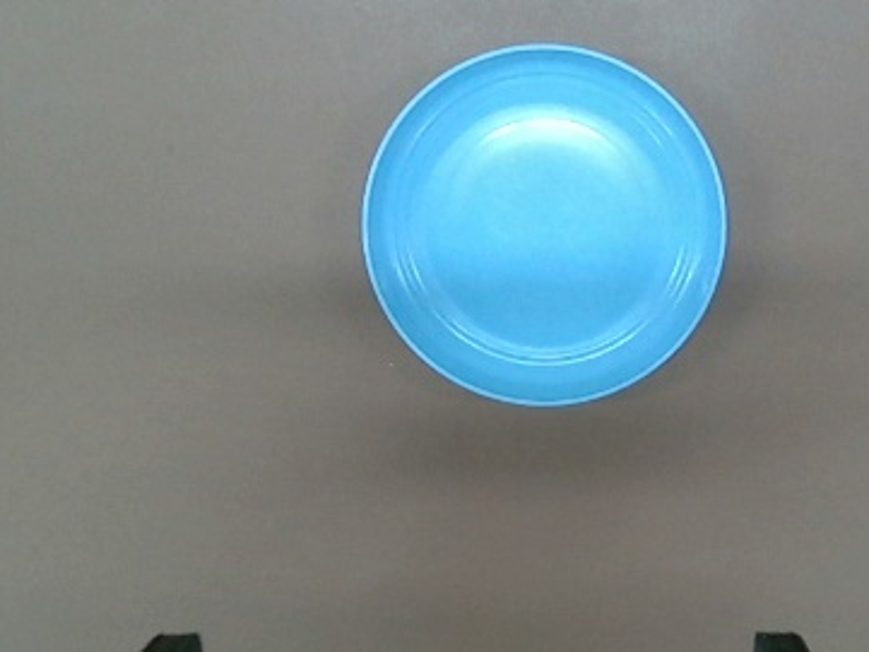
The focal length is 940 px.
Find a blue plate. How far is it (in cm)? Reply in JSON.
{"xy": [545, 193], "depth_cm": 52.1}
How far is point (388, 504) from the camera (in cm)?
56.8
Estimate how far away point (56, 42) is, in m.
0.52
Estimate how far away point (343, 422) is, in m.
0.56
